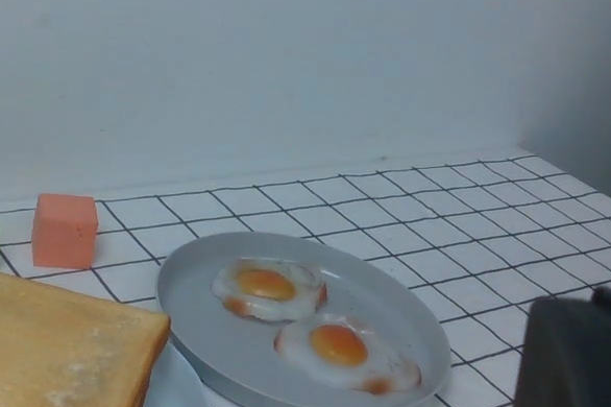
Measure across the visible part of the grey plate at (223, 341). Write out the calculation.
Actual span ≈ 18.6 cm
Edges: (159, 275), (442, 389)
Apparent span = √((442 - 159)² + (389 - 275)²) = 305 px
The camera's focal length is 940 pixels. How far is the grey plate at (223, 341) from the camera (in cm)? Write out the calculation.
Distance from the camera = focal length × actual span / apparent span = 940 × 18.6 / 305 = 57.3 cm
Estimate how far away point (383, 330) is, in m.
0.620
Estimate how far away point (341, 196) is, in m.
0.822
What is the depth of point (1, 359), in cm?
44.0
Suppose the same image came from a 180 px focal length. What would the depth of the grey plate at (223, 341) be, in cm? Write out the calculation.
Distance from the camera = focal length × actual span / apparent span = 180 × 18.6 / 305 = 11.0 cm
